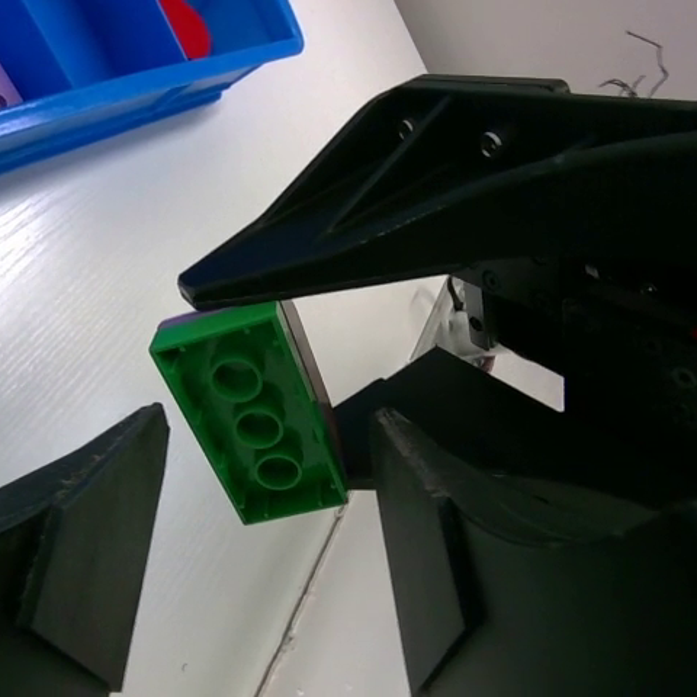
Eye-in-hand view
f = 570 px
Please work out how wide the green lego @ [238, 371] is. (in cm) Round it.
My estimate is 4 centimetres.
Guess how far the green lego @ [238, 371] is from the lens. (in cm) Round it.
Around 14 centimetres.
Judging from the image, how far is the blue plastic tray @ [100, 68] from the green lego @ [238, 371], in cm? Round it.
roughly 29 centimetres
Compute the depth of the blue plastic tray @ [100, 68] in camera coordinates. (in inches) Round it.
14 inches or so.
